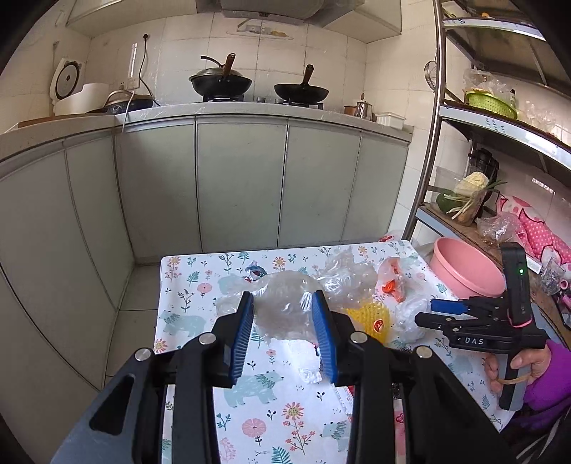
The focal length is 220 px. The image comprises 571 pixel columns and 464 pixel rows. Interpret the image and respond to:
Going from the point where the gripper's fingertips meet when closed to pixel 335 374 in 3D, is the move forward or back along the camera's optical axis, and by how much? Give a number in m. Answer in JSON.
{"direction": "back", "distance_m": 0.066}

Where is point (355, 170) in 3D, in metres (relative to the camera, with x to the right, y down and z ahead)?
(0.379, -0.390, 1.088)

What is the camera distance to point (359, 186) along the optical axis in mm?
1149

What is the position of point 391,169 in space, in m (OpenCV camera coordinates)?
(0.631, -0.435, 1.147)

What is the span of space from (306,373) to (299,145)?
0.946m

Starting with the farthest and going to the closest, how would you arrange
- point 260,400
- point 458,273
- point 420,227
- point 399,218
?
point 399,218 > point 420,227 > point 458,273 > point 260,400

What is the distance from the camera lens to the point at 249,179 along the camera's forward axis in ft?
3.155

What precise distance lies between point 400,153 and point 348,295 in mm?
1298

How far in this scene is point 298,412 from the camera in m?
0.173

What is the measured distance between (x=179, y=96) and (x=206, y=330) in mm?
1484

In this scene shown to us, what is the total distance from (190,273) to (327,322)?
29.4 centimetres

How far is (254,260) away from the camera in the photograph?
374mm

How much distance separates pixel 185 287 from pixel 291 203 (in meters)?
0.849

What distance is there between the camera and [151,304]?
816 millimetres

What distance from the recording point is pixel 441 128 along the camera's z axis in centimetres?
84.0

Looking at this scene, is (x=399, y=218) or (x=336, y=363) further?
(x=399, y=218)

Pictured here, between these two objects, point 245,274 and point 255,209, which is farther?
point 255,209

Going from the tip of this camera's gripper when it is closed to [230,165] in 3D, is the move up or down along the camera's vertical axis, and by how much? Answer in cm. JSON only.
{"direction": "up", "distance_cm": 37.3}

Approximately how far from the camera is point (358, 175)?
3.646 feet

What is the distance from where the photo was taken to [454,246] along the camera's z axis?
0.471 meters

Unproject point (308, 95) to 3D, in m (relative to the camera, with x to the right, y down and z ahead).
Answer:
(0.125, -0.795, 0.992)

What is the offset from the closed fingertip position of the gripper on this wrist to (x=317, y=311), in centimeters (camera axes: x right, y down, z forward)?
(1.7, 0.1, -2.1)

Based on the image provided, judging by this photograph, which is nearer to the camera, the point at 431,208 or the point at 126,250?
the point at 431,208

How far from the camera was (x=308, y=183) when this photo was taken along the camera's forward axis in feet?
3.473

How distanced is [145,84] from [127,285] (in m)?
1.253

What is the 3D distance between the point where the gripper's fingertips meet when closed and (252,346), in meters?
0.147

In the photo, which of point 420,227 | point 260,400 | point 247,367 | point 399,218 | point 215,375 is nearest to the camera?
point 215,375
